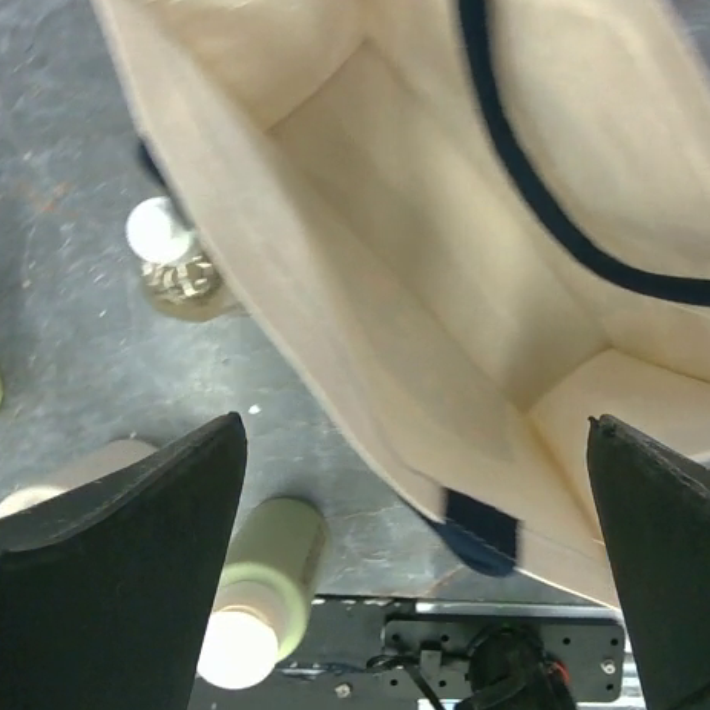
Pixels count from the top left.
Work out how far left or right the bag at column 491, row 213 is from the claw. Answer in cm. right: 5.6 cm
How far away along the pointing direction is the bag at column 491, row 213 from the gripper fingertips in cm? 29.7 cm
